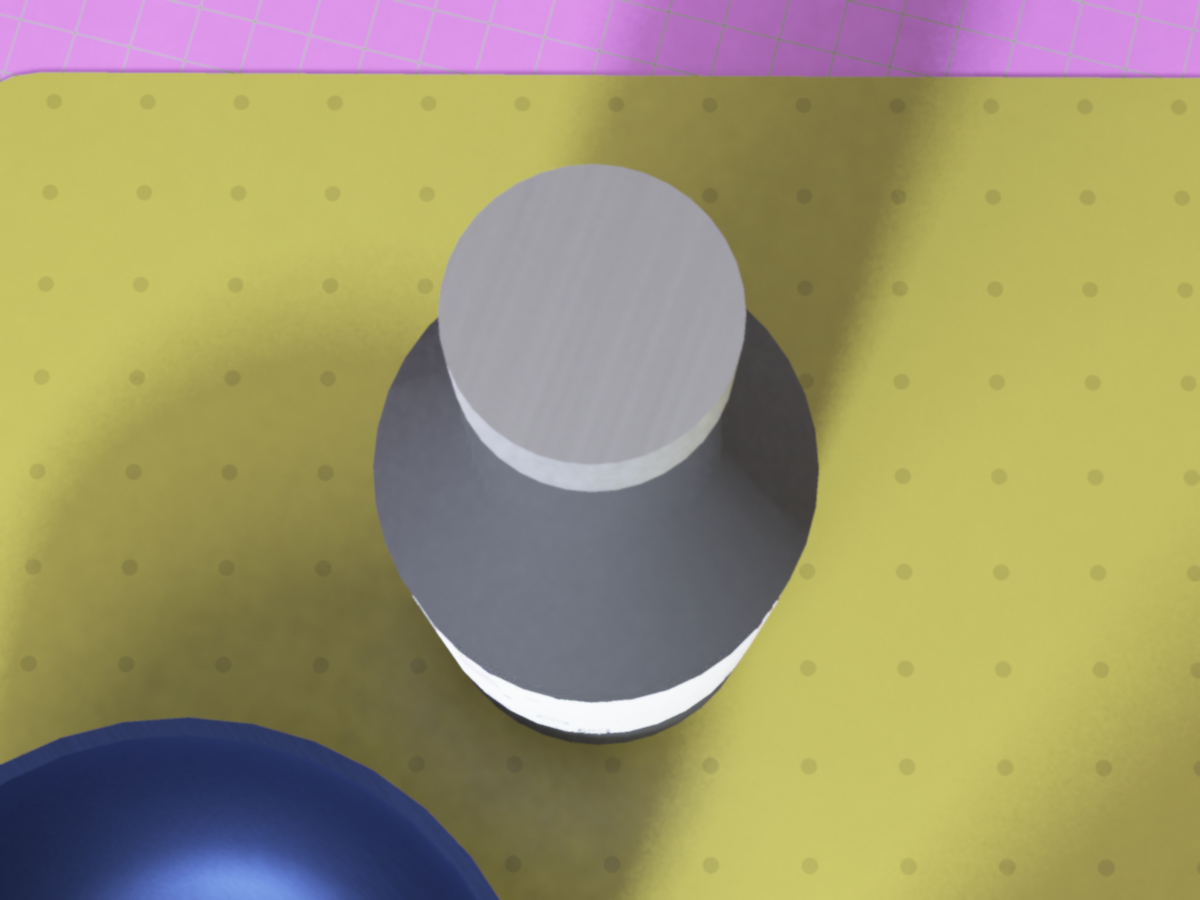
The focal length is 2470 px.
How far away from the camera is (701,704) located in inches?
17.72

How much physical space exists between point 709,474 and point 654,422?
1.90 inches

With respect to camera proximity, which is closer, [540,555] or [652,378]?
[652,378]

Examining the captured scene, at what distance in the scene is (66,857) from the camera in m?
0.442

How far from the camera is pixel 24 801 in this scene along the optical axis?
424 millimetres

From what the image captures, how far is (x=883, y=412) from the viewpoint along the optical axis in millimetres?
474

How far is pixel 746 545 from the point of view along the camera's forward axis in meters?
0.312

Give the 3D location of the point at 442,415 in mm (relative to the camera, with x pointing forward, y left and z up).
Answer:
(302, 19, 4)

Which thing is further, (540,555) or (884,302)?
(884,302)

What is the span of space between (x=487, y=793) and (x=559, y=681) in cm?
14.1

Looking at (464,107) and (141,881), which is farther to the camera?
(464,107)

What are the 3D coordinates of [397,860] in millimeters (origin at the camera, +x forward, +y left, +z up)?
(435, 36, -72)

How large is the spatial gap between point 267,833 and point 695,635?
15.2cm

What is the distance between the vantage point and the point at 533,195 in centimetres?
24.3

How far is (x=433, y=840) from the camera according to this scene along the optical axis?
0.409 metres

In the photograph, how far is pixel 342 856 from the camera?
443mm

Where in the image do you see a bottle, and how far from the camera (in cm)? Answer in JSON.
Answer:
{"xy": [595, 458], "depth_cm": 23.9}
